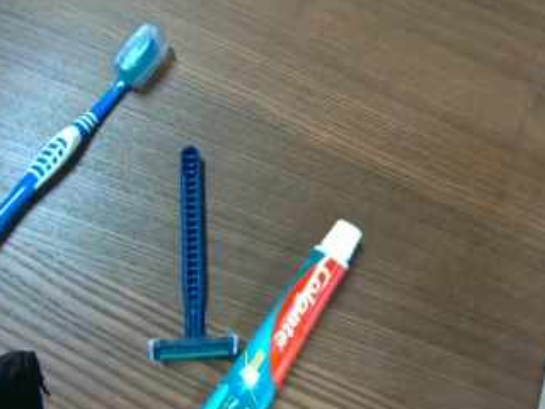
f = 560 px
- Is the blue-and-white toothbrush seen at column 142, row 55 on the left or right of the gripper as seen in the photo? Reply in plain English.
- I'm going with left.
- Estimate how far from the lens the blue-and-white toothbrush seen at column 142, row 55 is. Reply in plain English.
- Maybe 30.5 cm.
